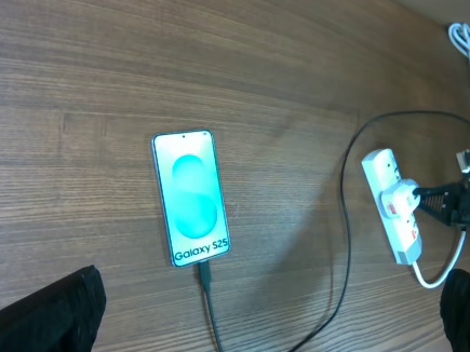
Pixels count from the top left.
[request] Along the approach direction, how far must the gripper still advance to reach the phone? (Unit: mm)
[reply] 251
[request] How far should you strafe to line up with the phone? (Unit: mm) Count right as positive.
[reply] -92
